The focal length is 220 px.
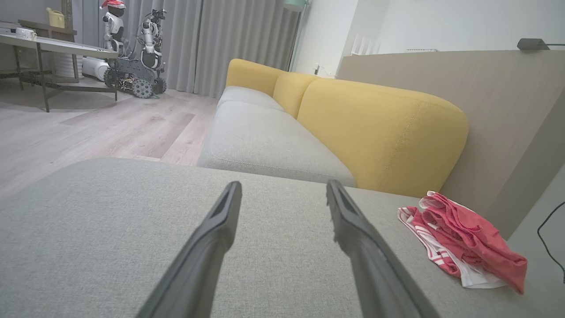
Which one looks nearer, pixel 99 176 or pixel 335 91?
pixel 99 176

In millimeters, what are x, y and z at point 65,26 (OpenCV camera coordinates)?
(-2240, -1471, 2067)

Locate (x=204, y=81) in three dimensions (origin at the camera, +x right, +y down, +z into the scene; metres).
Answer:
(-1.219, -1.375, 3.365)

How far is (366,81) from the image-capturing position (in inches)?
57.18

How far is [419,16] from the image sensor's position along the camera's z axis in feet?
4.512

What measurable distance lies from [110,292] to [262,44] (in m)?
3.733

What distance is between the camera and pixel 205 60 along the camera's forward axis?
3.251 metres

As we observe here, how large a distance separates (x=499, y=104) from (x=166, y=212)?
1.016 meters

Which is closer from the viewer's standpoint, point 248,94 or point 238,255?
point 238,255

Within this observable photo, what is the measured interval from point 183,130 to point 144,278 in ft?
5.683

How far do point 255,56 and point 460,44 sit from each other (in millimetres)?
2883

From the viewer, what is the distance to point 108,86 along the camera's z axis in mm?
2399

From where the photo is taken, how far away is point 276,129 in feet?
3.290

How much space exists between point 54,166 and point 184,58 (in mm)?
2829

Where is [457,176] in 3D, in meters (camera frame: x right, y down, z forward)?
(0.654, 0.027, 0.794)

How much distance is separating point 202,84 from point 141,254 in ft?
11.836

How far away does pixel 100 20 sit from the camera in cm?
266.8

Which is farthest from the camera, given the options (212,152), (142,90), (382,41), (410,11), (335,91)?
(142,90)

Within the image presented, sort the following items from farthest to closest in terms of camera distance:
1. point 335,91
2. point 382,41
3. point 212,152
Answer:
point 382,41, point 335,91, point 212,152

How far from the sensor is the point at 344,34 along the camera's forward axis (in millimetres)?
1810

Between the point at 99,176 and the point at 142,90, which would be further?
the point at 142,90

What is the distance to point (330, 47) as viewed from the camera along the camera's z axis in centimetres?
206.0

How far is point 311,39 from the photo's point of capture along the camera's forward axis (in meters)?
2.641
